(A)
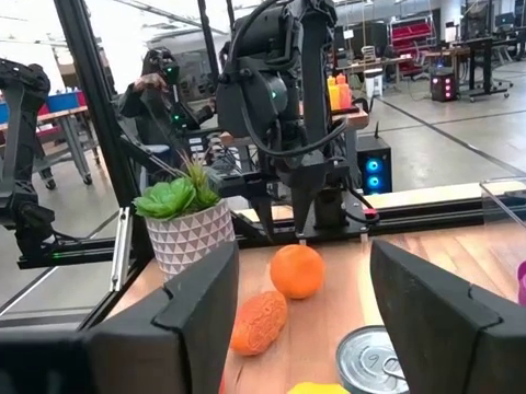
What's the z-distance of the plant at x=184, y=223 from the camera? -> Around 51.2cm
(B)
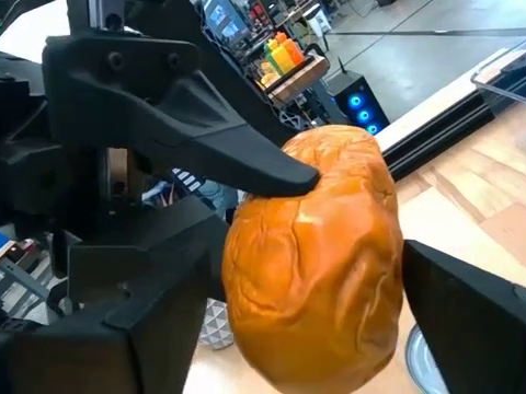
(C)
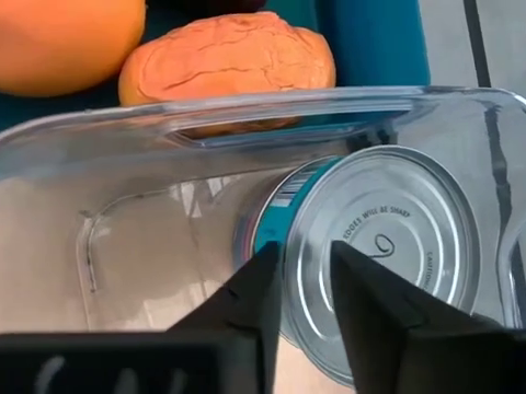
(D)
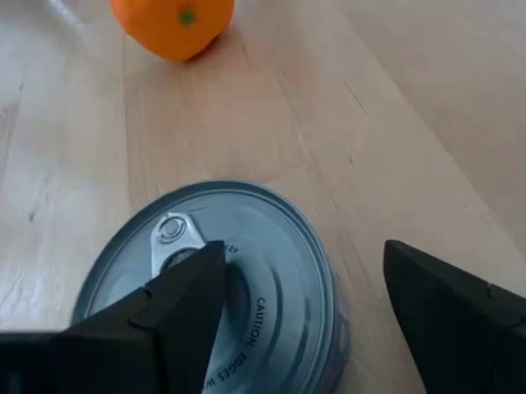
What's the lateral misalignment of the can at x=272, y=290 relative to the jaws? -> Left: 1.2cm
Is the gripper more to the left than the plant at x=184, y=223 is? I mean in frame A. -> Nope
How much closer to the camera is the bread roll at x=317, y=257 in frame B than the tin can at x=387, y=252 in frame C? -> 3.0cm
